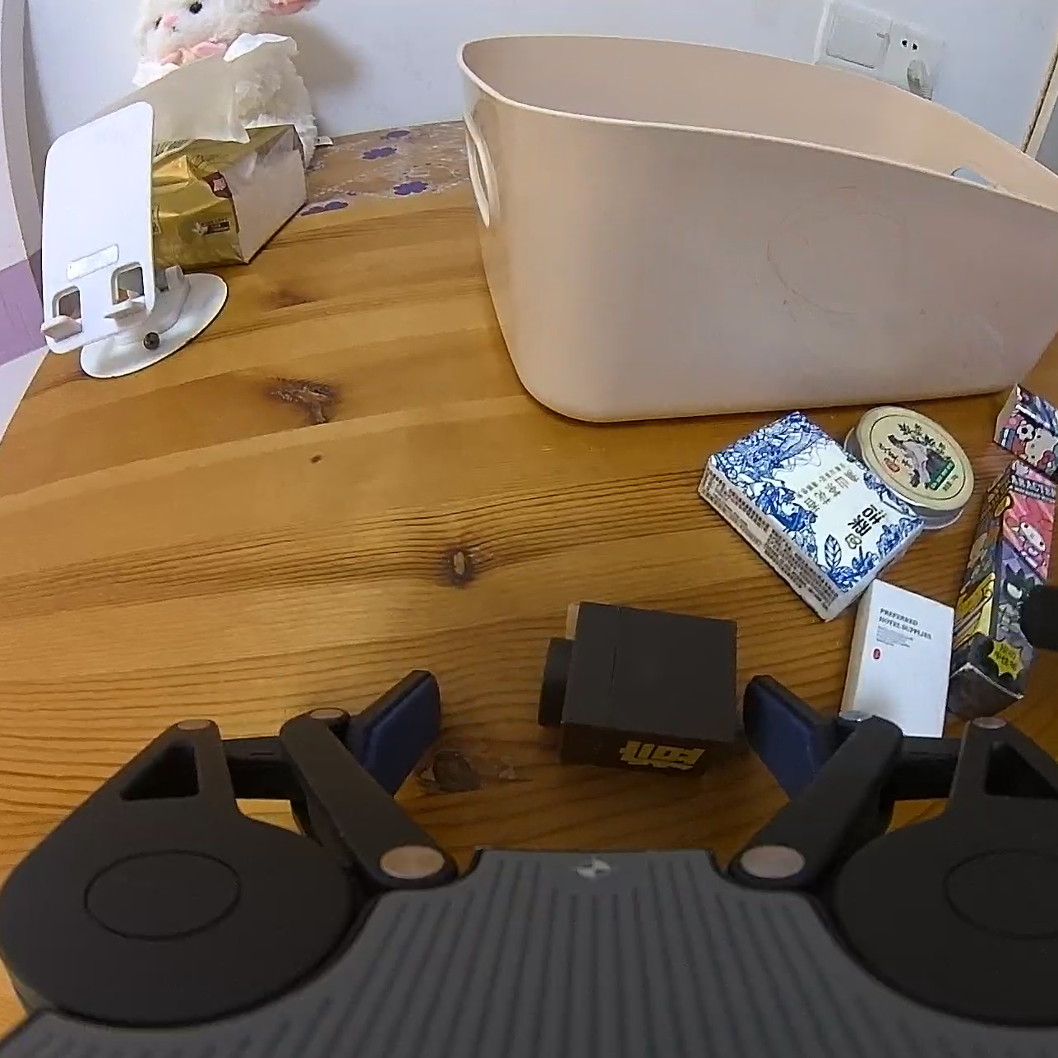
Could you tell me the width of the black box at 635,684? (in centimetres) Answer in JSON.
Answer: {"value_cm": 4.4}
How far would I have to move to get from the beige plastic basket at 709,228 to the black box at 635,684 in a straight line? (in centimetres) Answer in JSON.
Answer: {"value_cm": 12.1}
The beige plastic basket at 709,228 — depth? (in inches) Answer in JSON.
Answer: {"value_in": 6.0}
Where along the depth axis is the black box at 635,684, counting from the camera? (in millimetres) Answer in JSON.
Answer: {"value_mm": 133}
